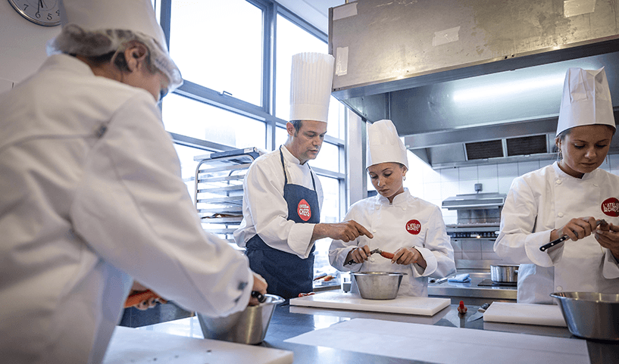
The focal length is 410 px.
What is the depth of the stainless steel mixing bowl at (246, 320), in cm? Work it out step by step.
Edge pixels: (199, 324), (285, 300)
Real span ≈ 21.9 cm
Apparent span = √((285 - 199)² + (324 - 300)²) = 89 px
Distance = focal length × real span / apparent span = 410 × 21.9 / 89 = 100.9 cm
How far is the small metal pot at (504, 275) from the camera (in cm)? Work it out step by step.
Edge pixels: (490, 273), (517, 273)
Real span ≈ 19.4 cm
Apparent span = 517 - 490 = 27 px
Distance = focal length × real span / apparent span = 410 × 19.4 / 27 = 294.6 cm
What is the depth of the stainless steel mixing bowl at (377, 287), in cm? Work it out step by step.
Edge pixels: (351, 274), (403, 274)
Real span ≈ 21.8 cm
Apparent span = 403 - 351 = 52 px
Distance = focal length × real span / apparent span = 410 × 21.8 / 52 = 171.9 cm
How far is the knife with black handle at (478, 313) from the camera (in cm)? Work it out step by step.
Edge pixels: (470, 322), (489, 303)
Real span ≈ 9.7 cm
Apparent span = √((489 - 470)² + (322 - 303)²) = 27 px
Distance = focal length × real span / apparent span = 410 × 9.7 / 27 = 147.3 cm
